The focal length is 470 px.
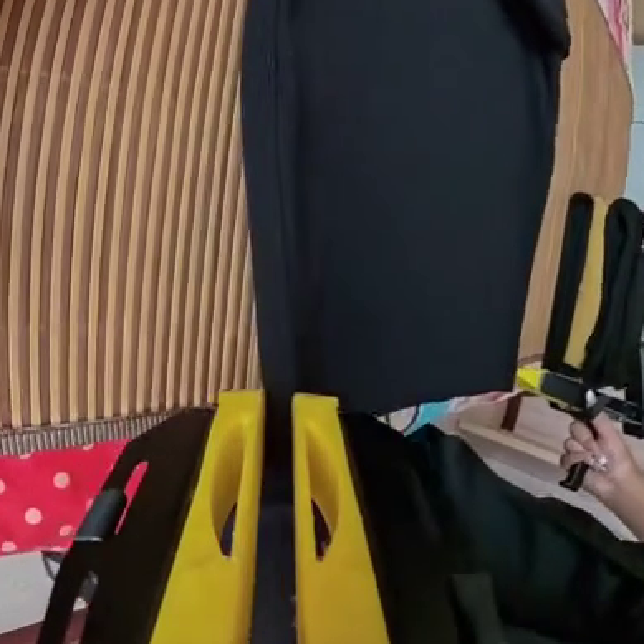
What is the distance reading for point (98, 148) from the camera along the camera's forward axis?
19.3cm

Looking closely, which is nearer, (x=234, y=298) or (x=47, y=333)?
(x=47, y=333)

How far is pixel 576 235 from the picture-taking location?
86.0 cm

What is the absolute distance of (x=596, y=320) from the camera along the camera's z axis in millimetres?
862

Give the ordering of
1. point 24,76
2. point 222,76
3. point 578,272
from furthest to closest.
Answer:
1. point 578,272
2. point 222,76
3. point 24,76

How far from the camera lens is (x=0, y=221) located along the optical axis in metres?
0.168

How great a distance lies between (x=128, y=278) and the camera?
0.217m

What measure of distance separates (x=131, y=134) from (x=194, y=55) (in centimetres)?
5.5

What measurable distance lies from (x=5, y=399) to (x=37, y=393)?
0.051ft

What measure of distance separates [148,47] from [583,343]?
3.049ft

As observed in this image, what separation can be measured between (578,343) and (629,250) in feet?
0.695

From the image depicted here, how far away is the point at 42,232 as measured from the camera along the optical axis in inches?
7.16

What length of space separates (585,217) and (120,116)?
0.905 meters

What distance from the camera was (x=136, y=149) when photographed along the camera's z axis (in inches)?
8.14

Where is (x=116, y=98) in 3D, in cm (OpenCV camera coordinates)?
(-9.0, -10.6, 19.1)

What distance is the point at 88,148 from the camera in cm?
18.9

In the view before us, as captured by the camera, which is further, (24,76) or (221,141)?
(221,141)

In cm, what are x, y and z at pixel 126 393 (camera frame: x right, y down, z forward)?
(-10.1, 3.5, 22.5)

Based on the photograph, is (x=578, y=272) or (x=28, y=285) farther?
(x=578, y=272)

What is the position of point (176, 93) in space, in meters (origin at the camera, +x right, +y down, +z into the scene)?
(-0.069, -0.116, 0.213)

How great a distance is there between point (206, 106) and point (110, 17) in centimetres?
6.7

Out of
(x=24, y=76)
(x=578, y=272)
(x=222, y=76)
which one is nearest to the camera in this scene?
(x=24, y=76)

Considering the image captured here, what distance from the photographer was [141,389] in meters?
0.232
